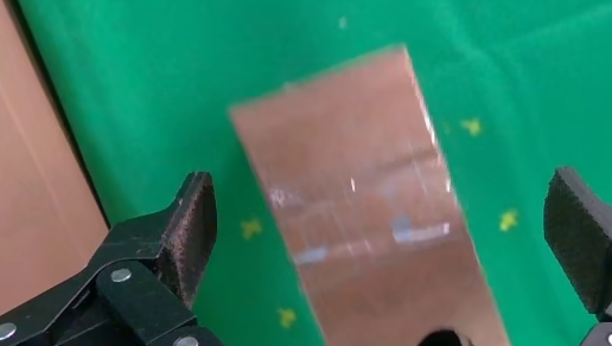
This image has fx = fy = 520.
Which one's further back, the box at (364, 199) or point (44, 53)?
Point (44, 53)
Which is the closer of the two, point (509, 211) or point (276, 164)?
Point (276, 164)
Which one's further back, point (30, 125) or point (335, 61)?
Point (335, 61)
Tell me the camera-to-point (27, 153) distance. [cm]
28.8 centimetres
